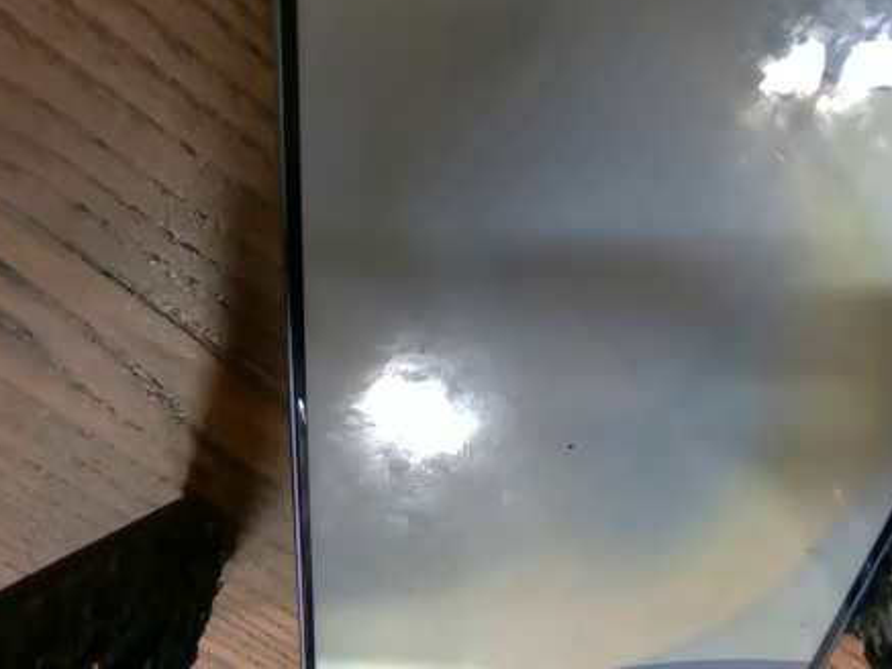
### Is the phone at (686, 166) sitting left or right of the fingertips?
right

